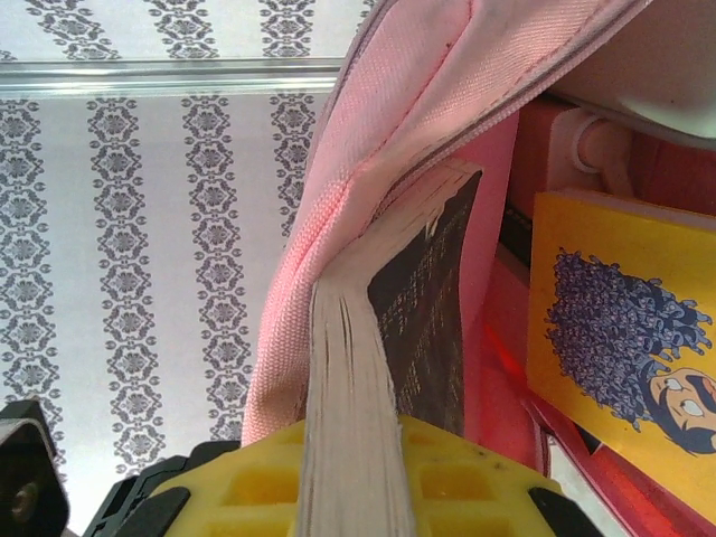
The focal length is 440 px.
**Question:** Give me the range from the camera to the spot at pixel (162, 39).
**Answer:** Close to 601 mm.

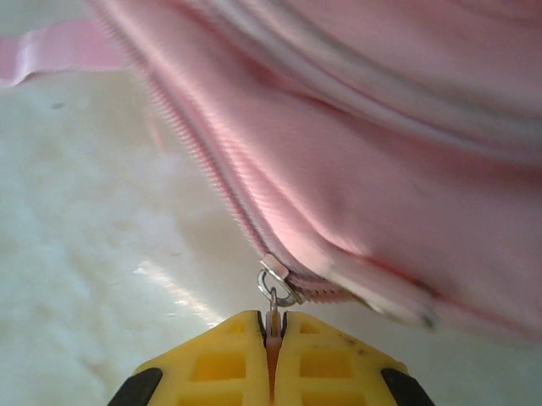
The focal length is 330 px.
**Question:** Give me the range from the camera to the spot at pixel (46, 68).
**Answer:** Close to 168 mm.

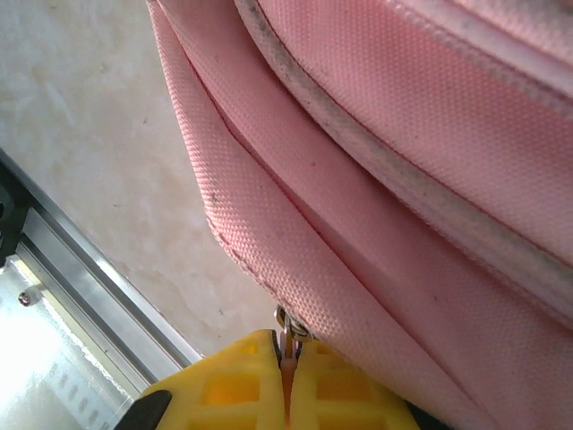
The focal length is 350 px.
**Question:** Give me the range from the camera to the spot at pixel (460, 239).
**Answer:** Close to 66 mm.

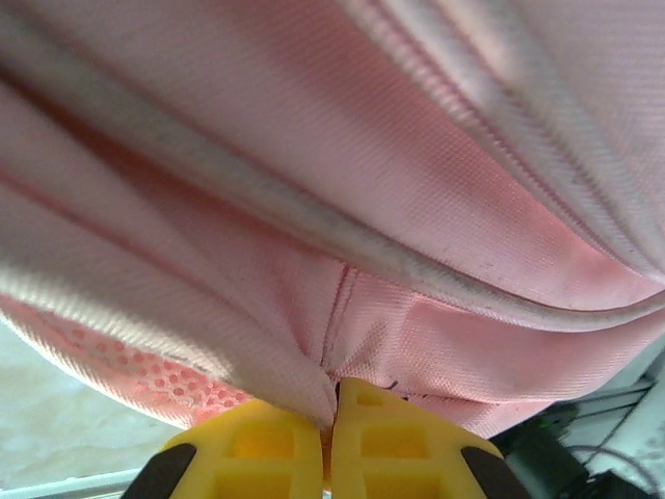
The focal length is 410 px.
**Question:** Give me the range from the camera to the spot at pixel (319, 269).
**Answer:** Close to 107 mm.

